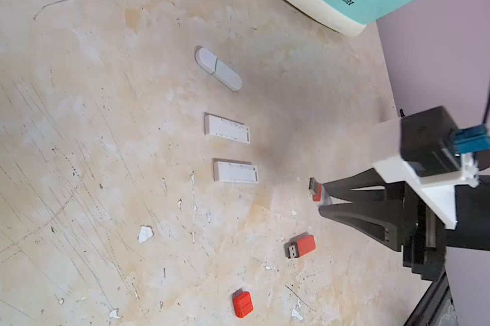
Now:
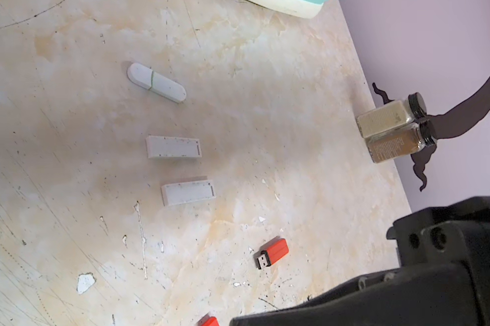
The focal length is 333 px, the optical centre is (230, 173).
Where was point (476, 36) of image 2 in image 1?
out of view
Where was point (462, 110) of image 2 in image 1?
hidden
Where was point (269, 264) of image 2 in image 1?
[297, 255]
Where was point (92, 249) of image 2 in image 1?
[153, 205]
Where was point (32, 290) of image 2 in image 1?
[103, 230]
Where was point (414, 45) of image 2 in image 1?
[446, 78]
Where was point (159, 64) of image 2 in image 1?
[221, 53]
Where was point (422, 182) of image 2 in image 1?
hidden
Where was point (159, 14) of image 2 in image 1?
[225, 9]
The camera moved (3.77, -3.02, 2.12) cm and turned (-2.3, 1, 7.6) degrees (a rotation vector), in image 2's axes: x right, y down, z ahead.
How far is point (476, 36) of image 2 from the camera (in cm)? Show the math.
Match in image 1: out of view, so can't triangulate
Depth ≈ 63.4 cm
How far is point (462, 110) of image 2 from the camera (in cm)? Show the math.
Match in image 1: hidden, so can't triangulate
Depth ≈ 68.0 cm
